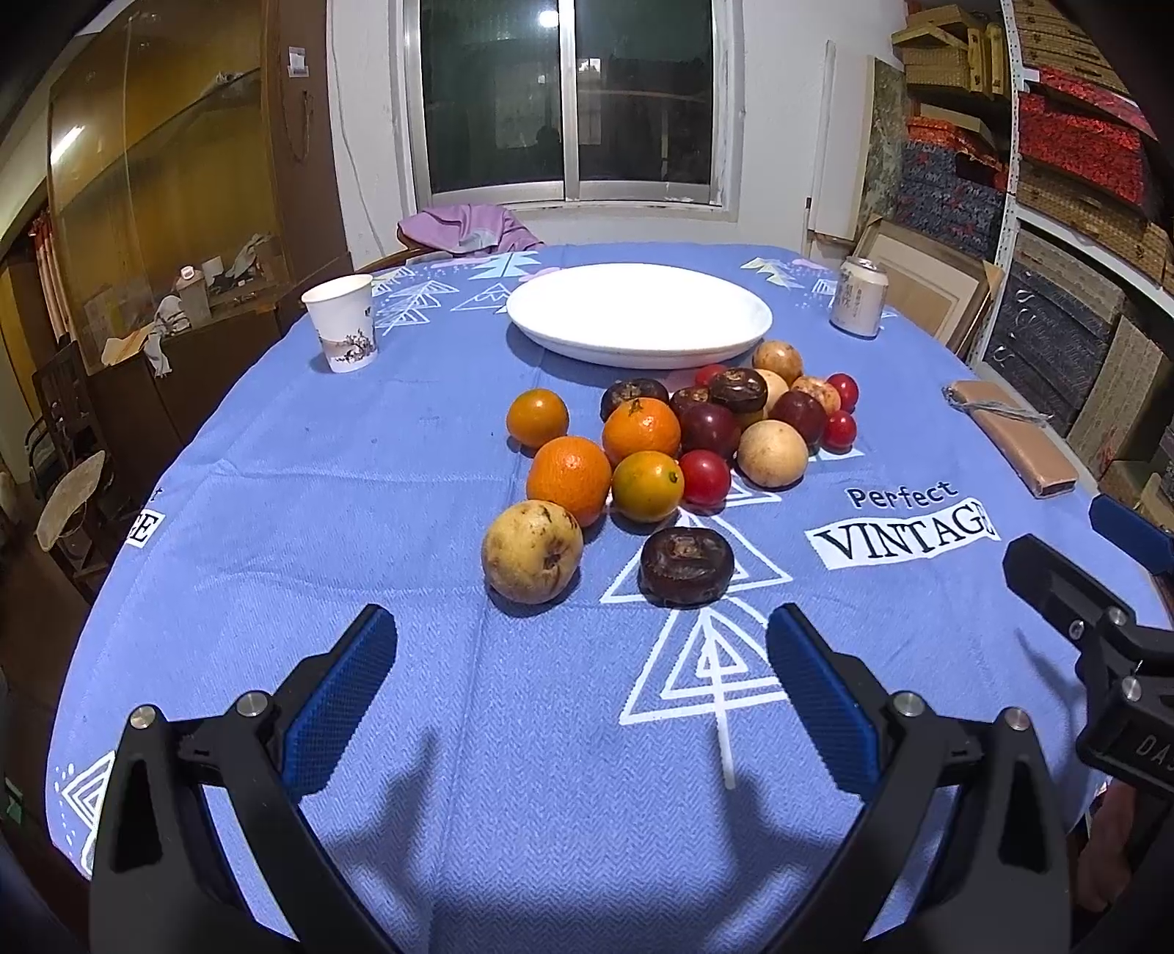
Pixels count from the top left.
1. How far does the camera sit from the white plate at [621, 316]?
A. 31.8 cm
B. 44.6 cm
B
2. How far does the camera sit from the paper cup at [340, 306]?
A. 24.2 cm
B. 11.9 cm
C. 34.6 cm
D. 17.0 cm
C
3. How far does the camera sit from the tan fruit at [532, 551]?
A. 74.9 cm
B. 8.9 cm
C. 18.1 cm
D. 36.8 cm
C
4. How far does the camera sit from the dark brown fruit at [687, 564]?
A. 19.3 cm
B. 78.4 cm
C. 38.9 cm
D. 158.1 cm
A
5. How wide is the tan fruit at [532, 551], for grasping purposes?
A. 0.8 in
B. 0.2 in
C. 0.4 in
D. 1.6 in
D
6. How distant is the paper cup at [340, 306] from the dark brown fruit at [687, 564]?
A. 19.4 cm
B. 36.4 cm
B
